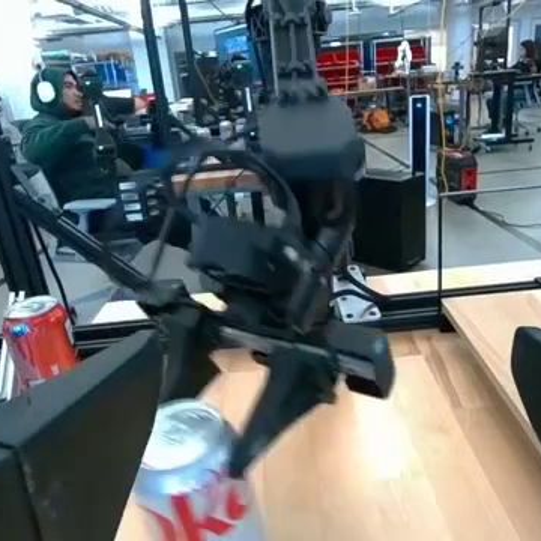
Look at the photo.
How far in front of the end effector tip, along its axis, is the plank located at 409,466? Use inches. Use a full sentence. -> Along where the gripper points, the separation between its tips and the plank located at 409,466 is 9.5 inches.
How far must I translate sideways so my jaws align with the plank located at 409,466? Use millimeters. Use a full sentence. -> Taken left-right from the claw, the plank located at 409,466 is located 92 millimeters right.
